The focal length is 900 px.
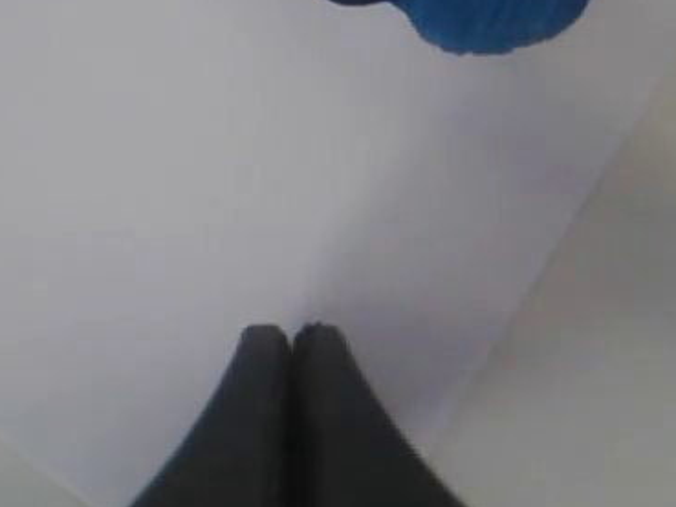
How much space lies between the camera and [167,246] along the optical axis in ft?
0.444

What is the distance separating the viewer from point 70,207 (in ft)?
0.446

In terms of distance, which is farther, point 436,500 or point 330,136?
point 330,136

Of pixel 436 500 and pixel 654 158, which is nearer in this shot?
pixel 436 500

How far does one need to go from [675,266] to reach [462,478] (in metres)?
0.044

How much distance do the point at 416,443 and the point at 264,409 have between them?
0.140 ft

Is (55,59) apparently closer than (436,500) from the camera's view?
No

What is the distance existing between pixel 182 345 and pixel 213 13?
0.053 meters

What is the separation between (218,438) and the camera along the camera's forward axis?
0.089 m

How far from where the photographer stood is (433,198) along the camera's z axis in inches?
5.40

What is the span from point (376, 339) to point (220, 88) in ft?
0.149

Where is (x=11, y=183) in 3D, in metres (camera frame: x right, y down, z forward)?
(-0.050, -0.011, 0.136)

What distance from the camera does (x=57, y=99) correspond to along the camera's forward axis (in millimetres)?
139

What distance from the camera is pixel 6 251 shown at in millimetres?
135

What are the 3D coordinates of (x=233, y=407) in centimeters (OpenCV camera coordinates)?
(-1.1, 1.6, 9.5)

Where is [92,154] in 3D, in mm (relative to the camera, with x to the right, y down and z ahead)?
(-38, -15, 137)

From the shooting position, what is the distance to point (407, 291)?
135mm

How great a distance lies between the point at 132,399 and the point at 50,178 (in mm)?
36

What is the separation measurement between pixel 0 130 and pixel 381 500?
90mm

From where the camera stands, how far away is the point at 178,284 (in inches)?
5.30

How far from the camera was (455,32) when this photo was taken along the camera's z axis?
5.51 inches
